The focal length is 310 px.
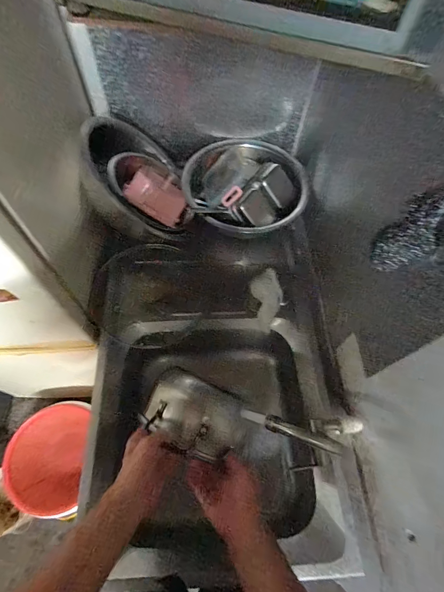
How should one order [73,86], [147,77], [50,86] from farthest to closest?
[147,77], [73,86], [50,86]

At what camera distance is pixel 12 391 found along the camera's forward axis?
1.278 metres

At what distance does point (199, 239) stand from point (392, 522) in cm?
70.3

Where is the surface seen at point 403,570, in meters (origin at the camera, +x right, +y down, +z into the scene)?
(0.277, 0.420, 0.479)

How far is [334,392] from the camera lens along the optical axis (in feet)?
2.247

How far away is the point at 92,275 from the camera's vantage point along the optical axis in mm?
771

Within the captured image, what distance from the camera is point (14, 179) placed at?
55.6 cm

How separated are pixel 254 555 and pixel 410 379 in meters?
0.331

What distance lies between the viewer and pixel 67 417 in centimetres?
116.2

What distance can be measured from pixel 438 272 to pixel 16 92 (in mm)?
715

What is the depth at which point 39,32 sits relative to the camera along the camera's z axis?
1.902ft

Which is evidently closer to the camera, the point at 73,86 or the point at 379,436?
the point at 379,436

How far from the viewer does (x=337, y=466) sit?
621 millimetres

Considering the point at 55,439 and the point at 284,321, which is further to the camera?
the point at 55,439

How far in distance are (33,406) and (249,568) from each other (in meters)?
1.351

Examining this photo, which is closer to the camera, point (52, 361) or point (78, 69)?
point (78, 69)

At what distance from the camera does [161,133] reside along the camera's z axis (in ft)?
2.961

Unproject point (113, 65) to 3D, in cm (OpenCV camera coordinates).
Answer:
(-26.2, -56.0, 76.1)

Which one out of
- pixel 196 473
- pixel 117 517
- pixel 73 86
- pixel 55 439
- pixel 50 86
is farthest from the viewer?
pixel 55 439

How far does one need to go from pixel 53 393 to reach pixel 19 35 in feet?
4.089

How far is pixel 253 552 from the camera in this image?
1.435 ft

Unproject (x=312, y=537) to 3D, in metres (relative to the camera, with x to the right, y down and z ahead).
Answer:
(0.170, 0.455, 0.590)

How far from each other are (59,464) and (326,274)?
1124mm
